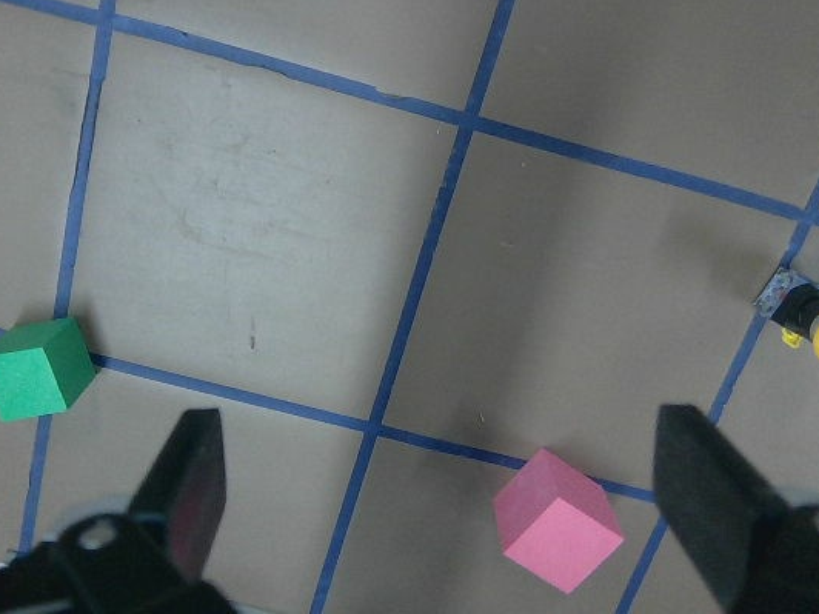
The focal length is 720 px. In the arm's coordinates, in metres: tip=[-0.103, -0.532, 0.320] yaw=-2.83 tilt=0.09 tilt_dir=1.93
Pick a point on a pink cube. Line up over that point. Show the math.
Pink cube: pixel (556, 520)
Where the gripper would land: (412, 154)
Error right in the picture ≈ 0.095 m
Error up in the picture ≈ -0.243 m
Picture right, in the arm's axes = (cos(yaw), sin(yaw)) = (cos(-2.83), sin(-2.83)) = (-0.952, -0.307)
Picture up, in the arm's axes = (-sin(yaw), cos(yaw)) = (0.307, -0.952)
Move = error right × picture right + error up × picture up = 0.095 × (-0.952, -0.307) + (-0.243) × (0.307, -0.952) = (-0.165, 0.202) m
Goal = tip + move = (-0.103, -0.532) + (-0.165, 0.202) = (-0.268, -0.330) m
Length of the move = √((-0.165)² + 0.202²) = 0.261 m
Lined up before moving (within 0.02 m)? 0.261 ≥ 0.02, so no
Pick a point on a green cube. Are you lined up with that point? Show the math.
Green cube: pixel (37, 368)
Where the gripper would land: (412, 154)
Error right in the picture ≈ -0.245 m
Error up in the picture ≈ -0.128 m
Picture right, in the arm's axes = (cos(yaw), sin(yaw)) = (cos(-2.83), sin(-2.83)) = (-0.952, -0.307)
Picture up, in the arm's axes = (-sin(yaw), cos(yaw)) = (0.307, -0.952)
Move = error right × picture right + error up × picture up = -0.245 × (-0.952, -0.307) + (-0.128) × (0.307, -0.952) = (0.194, 0.197) m
Goal = tip + move = (-0.103, -0.532) + (0.194, 0.197) = (0.091, -0.335) m
Length of the move = √(0.194² + 0.197²) = 0.276 m
Lined up (within 0.02 m)? 0.276 ≥ 0.02, so no
